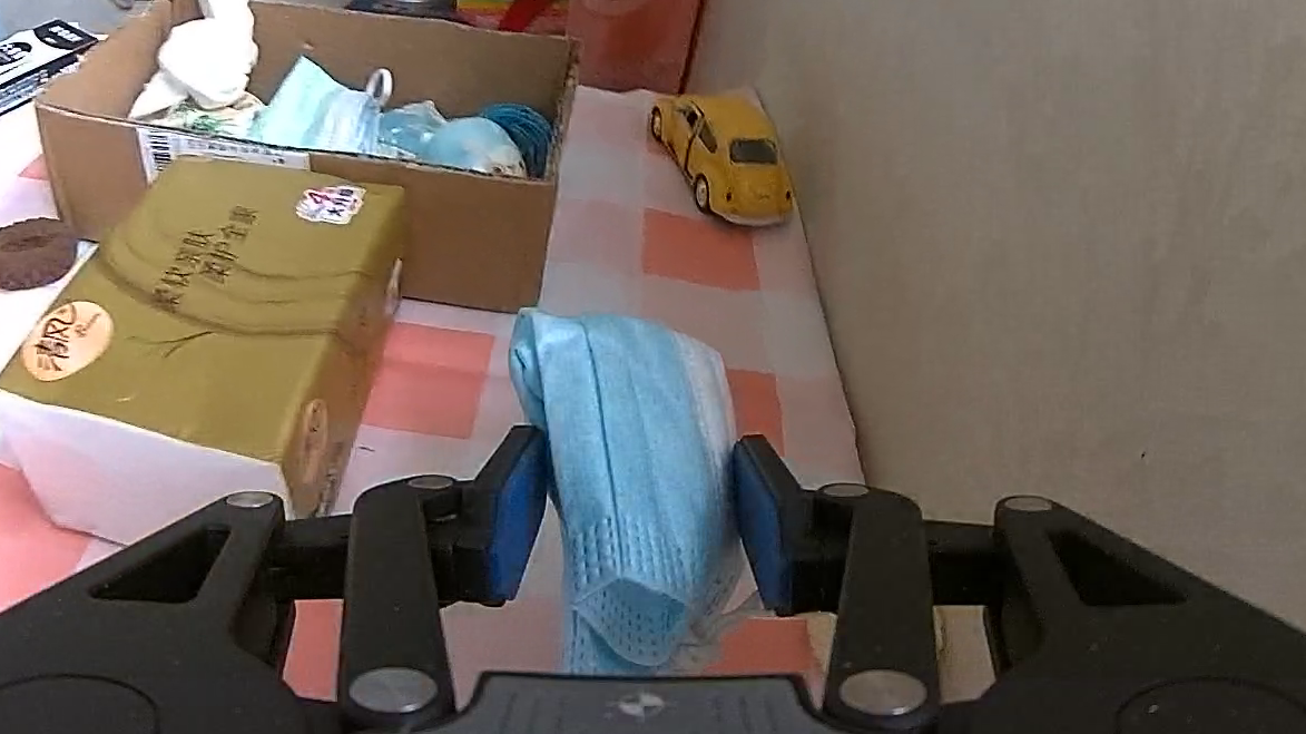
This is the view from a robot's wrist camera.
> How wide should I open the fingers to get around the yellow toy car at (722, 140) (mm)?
53 millimeters, roughly.
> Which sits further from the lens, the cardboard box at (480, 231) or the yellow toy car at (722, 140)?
That's the yellow toy car.
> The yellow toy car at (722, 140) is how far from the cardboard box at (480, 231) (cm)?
My estimate is 15.7 centimeters.
